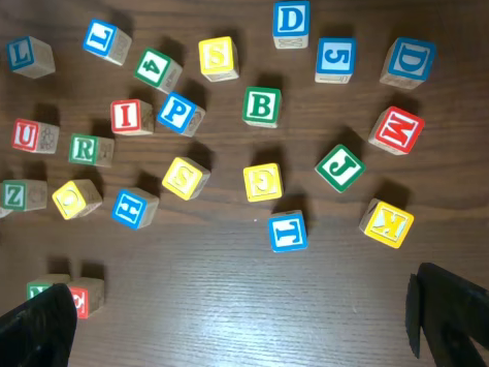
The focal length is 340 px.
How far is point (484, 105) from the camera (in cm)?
28.2
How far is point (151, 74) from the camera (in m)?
0.31
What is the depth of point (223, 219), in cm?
33.1
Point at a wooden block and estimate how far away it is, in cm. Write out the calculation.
Pixel: (386, 221)
Opposite edges: (377, 240), (394, 207)
Apparent size = sqrt((394 - 377)**2 + (240 - 207)**2) = 37 px
Real size ~ 3.0 cm
Distance from the camera = focal length * real size / apparent size = 340 * 3.0 / 37 = 27.6 cm
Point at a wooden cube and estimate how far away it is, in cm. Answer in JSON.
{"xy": [76, 196], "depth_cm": 33.0}
